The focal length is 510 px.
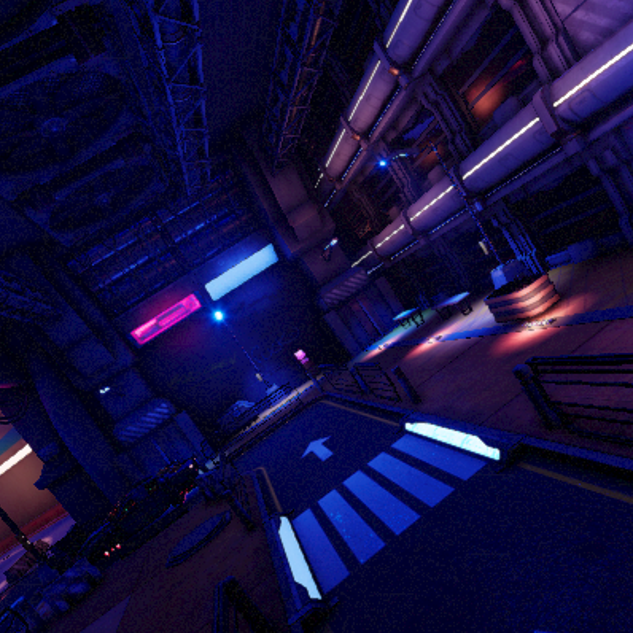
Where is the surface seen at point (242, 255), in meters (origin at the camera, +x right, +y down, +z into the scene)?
(-4.08, -3.26, 29.96)

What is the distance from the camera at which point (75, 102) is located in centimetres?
1607

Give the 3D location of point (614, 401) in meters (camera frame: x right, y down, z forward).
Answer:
(4.21, 1.21, 6.78)

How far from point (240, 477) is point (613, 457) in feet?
42.6

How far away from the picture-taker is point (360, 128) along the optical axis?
21.8 meters

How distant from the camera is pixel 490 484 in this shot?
7.16 metres

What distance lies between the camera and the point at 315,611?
6566 mm

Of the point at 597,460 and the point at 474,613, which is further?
the point at 597,460

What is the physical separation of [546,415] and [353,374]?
9.94 meters

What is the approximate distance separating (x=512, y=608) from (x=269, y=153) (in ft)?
76.9

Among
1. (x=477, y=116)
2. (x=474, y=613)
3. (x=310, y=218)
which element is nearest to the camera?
(x=474, y=613)

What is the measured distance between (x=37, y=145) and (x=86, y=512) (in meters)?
18.7

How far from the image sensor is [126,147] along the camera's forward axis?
1983 cm

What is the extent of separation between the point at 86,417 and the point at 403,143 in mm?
19535

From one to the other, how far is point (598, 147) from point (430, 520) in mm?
10706

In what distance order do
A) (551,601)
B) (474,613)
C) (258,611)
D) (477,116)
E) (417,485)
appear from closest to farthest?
(551,601), (474,613), (258,611), (417,485), (477,116)

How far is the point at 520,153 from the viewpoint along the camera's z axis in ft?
47.2

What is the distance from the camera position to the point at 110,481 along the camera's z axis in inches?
979

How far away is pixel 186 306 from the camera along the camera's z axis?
2965cm

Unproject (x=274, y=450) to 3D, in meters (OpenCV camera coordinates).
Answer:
(-1.56, 5.17, 18.96)

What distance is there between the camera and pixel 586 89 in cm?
1171

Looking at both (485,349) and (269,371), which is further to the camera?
(269,371)

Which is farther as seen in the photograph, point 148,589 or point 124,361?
point 124,361
